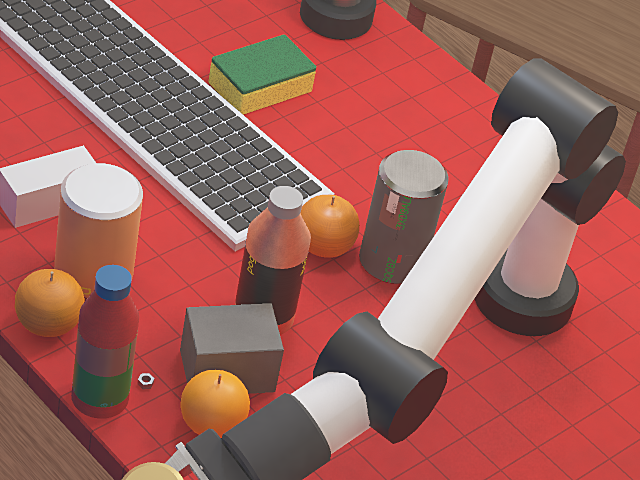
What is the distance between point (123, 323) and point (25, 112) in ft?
1.384

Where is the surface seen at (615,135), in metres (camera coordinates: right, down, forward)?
(0.522, -0.185, 3.512)

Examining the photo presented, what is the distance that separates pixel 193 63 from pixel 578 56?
936mm

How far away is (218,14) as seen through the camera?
7.153 feet

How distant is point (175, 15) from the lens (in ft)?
7.111

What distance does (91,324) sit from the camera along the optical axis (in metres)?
1.668

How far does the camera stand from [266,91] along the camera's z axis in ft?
6.757

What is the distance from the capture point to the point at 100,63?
6.767 ft

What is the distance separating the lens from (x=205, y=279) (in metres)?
1.883

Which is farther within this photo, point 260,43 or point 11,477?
point 11,477

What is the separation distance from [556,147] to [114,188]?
1.323 ft

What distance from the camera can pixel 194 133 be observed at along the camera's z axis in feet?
6.592

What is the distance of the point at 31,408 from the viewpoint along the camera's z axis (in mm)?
2859

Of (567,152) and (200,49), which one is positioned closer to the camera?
(567,152)

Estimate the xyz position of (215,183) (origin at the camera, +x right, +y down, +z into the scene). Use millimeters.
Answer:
(-103, -56, 1957)

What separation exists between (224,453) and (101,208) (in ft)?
1.019

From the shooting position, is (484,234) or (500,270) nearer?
(484,234)
